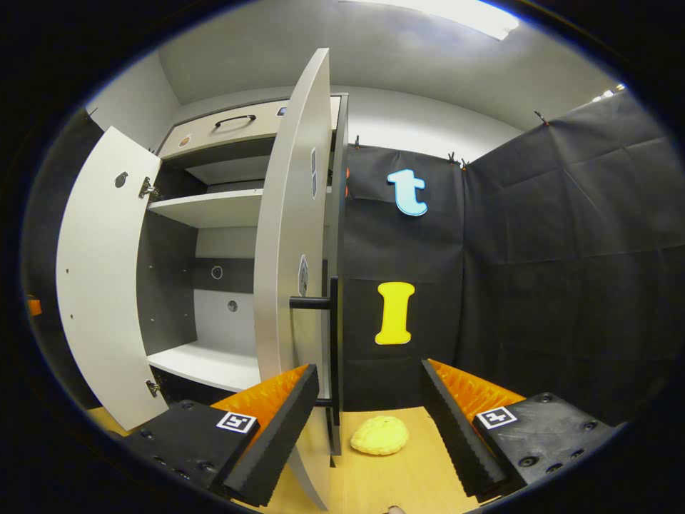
**Question:** Now find how far pixel <486, 271> is from pixel <522, 331>. Answer in cm.
**Answer:** 39.3 cm

**Question:** Could you work out the distance between pixel <534, 253> and pixel <260, 407>? Answer in cm.
**Answer:** 96.5 cm

**Question:** How far does pixel <475, 166> lie from the point of view of this shot? Answer in cm.
**Answer:** 106.6 cm

**Question:** Which one is less deep in the scene, pixel <486, 271> or pixel <260, 407>?
**Answer:** pixel <260, 407>

**Question:** Are the camera and pixel <277, 240> separated by more than 10 cm? Reply YES or NO.
**Answer:** YES

**Question:** If I'm looking through this camera, how far away is pixel <522, 331>? Answer in cm.
**Answer:** 64.5 cm

